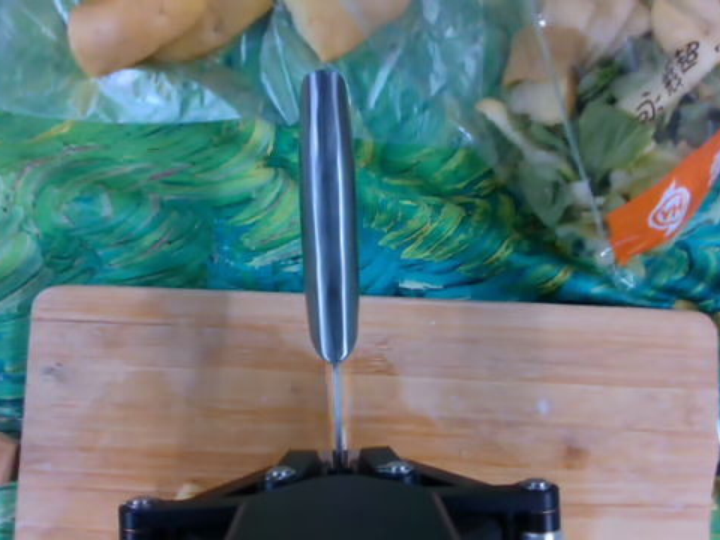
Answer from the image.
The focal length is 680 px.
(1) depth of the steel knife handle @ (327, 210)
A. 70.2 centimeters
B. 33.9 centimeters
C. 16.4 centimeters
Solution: C.
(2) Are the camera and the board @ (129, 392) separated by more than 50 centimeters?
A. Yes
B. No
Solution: B.
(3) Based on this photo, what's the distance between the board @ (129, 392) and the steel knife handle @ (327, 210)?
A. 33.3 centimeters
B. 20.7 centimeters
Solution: B.
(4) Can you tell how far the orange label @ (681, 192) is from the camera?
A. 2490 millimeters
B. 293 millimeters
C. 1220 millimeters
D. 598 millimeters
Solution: B.
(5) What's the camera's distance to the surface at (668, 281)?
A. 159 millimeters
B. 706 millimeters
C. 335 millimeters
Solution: C.
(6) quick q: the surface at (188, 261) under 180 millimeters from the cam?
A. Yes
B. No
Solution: B.
